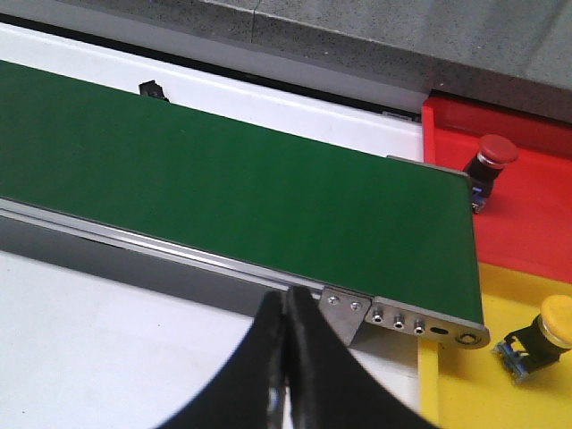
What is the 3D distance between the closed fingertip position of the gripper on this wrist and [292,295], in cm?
1.2

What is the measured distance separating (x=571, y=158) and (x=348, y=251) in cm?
39.2

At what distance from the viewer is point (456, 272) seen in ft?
1.047

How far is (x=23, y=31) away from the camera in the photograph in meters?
0.589

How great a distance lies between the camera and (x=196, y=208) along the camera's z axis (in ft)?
1.073

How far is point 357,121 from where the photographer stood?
55.1 cm

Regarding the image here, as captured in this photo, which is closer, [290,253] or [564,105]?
[290,253]

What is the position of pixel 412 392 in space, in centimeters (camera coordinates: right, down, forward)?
(9.5, 13.9, 32.7)

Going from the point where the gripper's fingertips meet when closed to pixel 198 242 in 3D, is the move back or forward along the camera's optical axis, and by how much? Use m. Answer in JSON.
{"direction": "forward", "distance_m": 0.191}

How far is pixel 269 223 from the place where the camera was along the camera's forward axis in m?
0.326

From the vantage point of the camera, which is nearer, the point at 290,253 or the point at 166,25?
the point at 290,253

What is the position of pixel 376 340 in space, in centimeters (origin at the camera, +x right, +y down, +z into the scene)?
(7.4, 10.8, 35.2)

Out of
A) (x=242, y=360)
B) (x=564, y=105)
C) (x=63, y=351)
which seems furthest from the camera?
(x=564, y=105)

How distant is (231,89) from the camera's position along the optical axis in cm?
56.2

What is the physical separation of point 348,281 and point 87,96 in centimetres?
28.1

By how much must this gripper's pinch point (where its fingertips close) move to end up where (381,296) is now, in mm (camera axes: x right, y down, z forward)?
(63, 30, 181)

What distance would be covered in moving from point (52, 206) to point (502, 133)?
498 mm

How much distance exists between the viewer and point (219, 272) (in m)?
0.311

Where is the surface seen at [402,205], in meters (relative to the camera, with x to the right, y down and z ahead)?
(0.096, 0.001, 0.357)

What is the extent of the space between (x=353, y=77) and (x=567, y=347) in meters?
0.373

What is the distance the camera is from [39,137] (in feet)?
1.162

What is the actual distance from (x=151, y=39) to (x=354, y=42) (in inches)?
10.28

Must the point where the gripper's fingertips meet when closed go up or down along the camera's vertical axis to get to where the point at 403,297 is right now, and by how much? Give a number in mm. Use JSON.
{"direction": "down", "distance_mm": 31}

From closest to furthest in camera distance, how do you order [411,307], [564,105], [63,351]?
[411,307] < [63,351] < [564,105]

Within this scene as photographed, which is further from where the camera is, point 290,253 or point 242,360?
point 290,253

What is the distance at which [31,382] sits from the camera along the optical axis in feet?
0.977

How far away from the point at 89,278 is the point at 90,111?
5.63 inches
